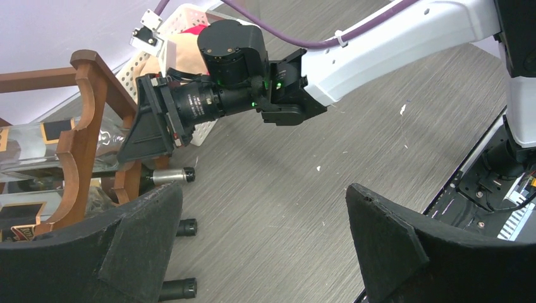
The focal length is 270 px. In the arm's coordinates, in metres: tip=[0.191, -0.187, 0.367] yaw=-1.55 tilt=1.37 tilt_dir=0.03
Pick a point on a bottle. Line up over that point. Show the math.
Bottle: at (28, 140)
Going straight down, the gripper lands at: (274, 262)
Gap right in the image ≈ -0.313 m
Gap up in the image ≈ 0.123 m
Image right, in the arm's axes = (cos(yaw), sin(yaw)) = (cos(-1.55), sin(-1.55)) = (0.021, -1.000)
Image up, in the arm's axes = (-sin(yaw), cos(yaw)) = (1.000, 0.021)
Move = gap right · image right + gap up · image up = -0.313 · (0.021, -1.000) + 0.123 · (1.000, 0.021) = (0.116, 0.316) m
Goal = tip + move = (0.191, -0.187) + (0.116, 0.316) = (0.307, 0.129) m
Length of the move = √(0.116² + 0.316²) = 0.337 m
Lined up already (within 0.02 m)? 0.337 ≥ 0.02, so no
